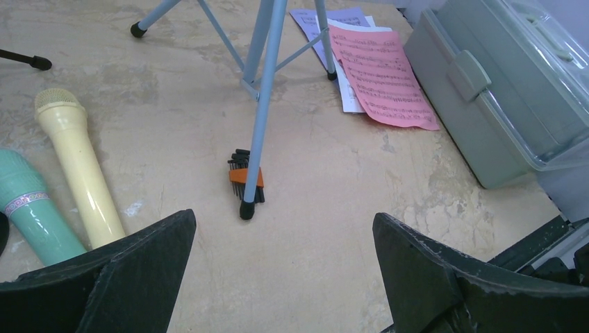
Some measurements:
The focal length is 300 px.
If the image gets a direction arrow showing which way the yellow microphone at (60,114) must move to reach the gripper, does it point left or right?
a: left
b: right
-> b
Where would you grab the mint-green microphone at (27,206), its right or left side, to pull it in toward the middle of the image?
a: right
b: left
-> a
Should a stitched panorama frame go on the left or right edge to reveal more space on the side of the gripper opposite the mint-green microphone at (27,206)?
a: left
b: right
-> b
